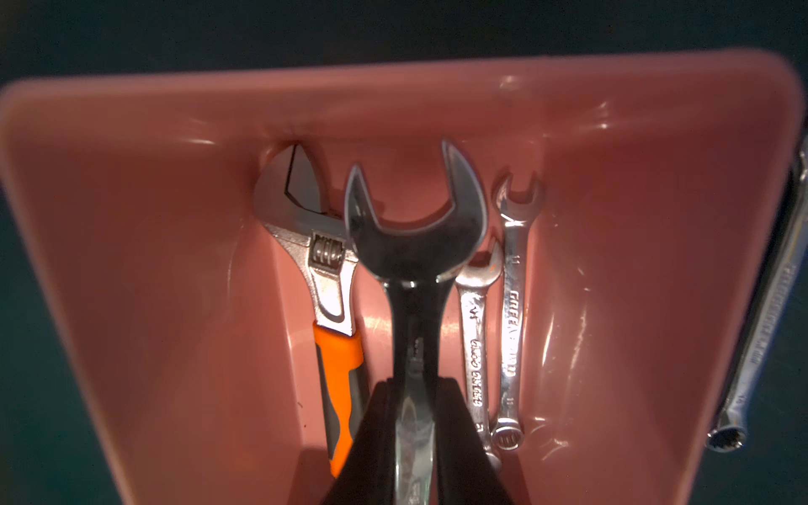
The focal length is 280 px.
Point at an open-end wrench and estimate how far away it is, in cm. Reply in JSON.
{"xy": [517, 214], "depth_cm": 13.6}
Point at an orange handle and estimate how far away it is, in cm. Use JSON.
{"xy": [341, 356], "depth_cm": 14.1}
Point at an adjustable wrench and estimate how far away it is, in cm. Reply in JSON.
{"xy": [309, 234], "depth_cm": 12.5}
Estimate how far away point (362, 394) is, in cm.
14.9
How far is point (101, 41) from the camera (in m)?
0.124
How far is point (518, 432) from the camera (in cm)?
16.2
